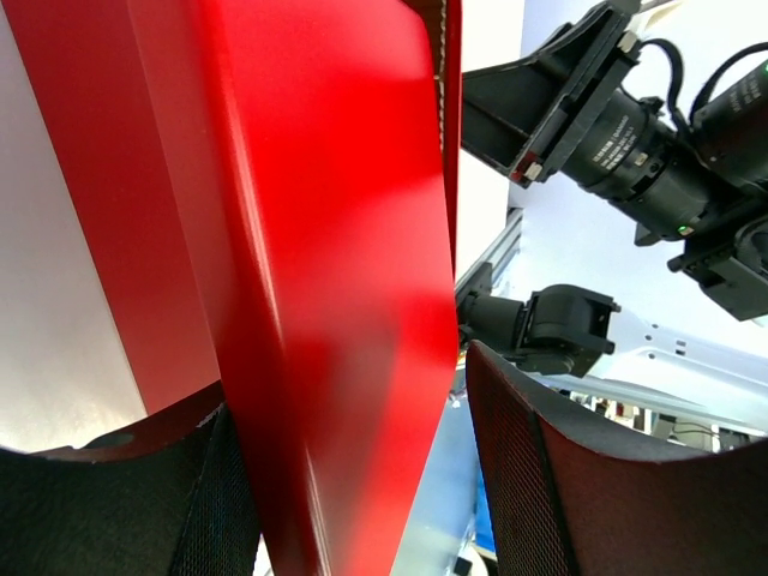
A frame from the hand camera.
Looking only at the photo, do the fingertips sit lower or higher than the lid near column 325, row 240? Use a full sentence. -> In the photo, the fingertips appear lower than the lid near column 325, row 240.
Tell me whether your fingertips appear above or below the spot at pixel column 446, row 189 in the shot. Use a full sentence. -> The fingertips appear below the spot at pixel column 446, row 189 in the shot.
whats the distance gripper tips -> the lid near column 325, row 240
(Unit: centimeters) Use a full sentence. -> The lid near column 325, row 240 is located 5.8 centimeters from the end effector's fingertips.
